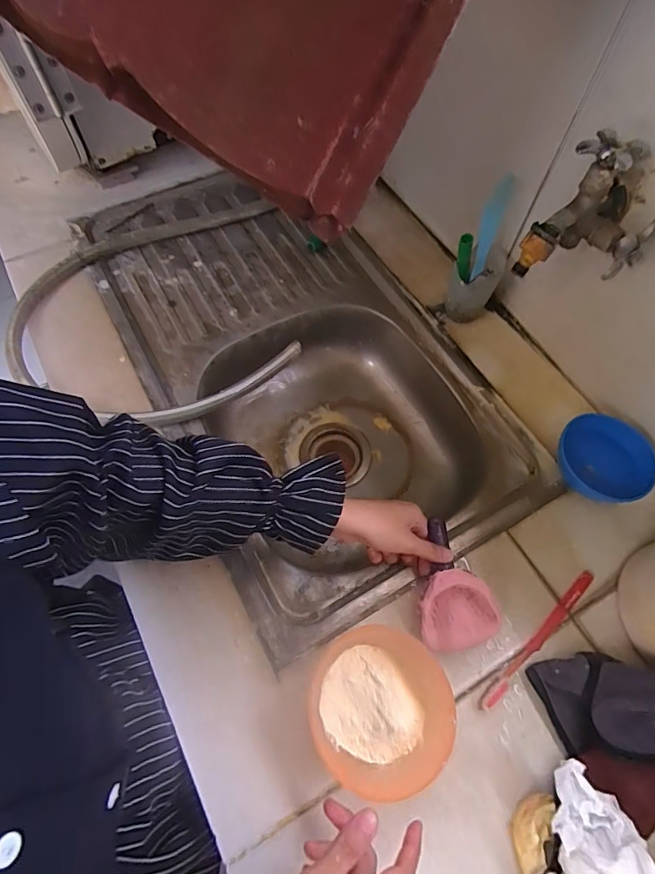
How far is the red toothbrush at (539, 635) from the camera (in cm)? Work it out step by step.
Opposite edges: (591, 574), (481, 709)
Actual span across the view: about 17.9 cm
Span in the image = sqrt((591 - 481)^2 + (709 - 574)^2) = 174 px
Focal length: about 470 px
Distance = focal length * actual span / span in the image = 470 * 17.9 / 174 = 48.4 cm
